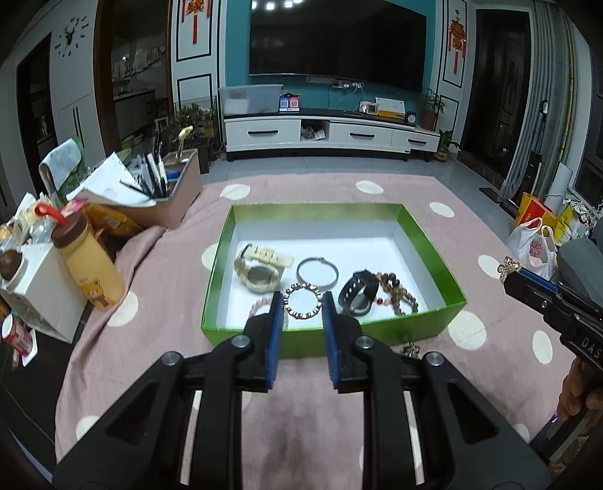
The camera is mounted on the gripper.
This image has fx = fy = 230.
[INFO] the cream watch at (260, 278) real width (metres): 0.06
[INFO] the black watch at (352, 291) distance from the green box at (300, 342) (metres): 0.08
